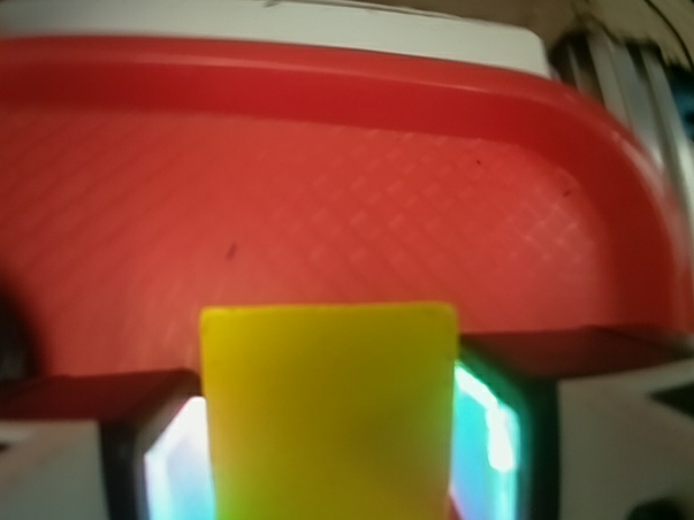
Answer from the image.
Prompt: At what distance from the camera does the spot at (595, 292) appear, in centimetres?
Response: 12.2 centimetres

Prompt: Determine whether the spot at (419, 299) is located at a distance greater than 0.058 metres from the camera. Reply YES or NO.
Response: YES

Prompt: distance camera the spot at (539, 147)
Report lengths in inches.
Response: 5.1 inches

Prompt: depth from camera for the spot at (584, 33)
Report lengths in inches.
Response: 5.8 inches

